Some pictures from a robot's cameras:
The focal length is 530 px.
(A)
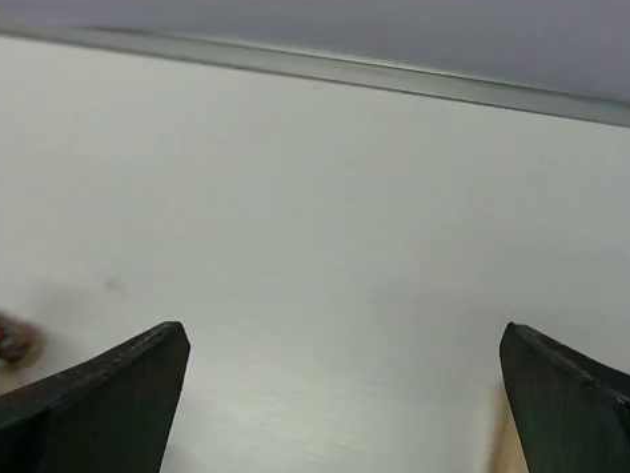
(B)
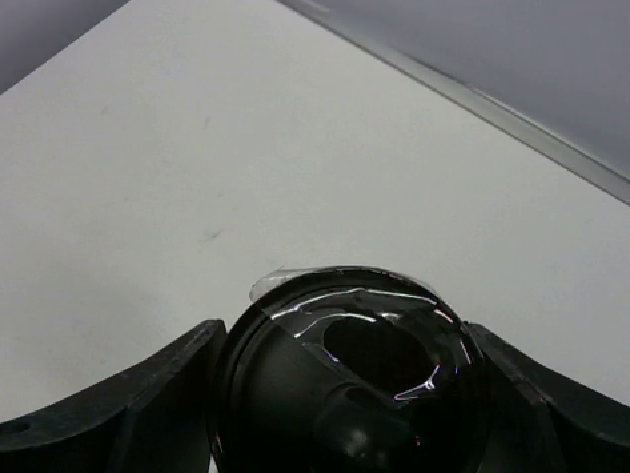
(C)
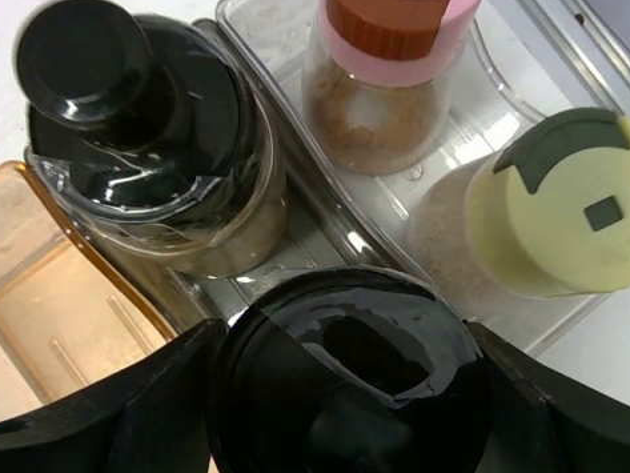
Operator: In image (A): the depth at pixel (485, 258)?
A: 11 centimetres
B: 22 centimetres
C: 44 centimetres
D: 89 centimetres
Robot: C
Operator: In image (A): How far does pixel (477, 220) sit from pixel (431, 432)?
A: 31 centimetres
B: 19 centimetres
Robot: B
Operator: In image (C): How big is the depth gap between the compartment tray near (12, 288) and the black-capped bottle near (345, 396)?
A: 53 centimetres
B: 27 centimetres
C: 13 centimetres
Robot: C
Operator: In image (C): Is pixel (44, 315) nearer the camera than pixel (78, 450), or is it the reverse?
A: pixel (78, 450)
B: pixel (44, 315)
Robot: A
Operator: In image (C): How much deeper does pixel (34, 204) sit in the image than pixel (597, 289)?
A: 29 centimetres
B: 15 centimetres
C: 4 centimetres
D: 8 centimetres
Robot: D
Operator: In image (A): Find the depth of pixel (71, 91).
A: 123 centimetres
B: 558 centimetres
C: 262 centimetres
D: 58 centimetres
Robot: D
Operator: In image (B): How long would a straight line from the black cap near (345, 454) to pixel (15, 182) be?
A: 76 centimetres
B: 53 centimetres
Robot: B
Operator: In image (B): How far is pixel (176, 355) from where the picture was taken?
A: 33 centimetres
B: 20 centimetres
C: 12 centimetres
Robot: C
